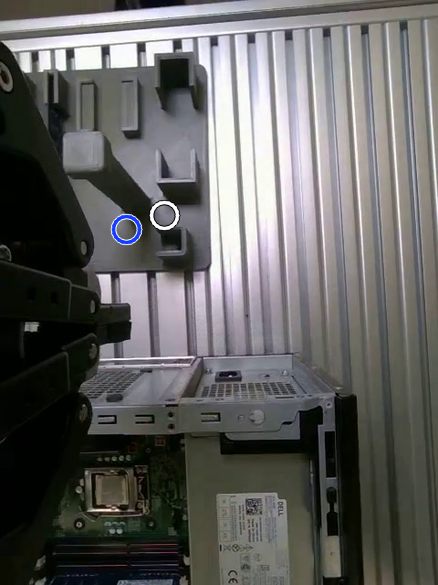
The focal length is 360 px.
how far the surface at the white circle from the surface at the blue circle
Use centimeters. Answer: 4.3 centimetres
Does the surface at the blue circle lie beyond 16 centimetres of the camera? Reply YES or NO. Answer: YES
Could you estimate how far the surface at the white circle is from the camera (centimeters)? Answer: 37.6 centimetres
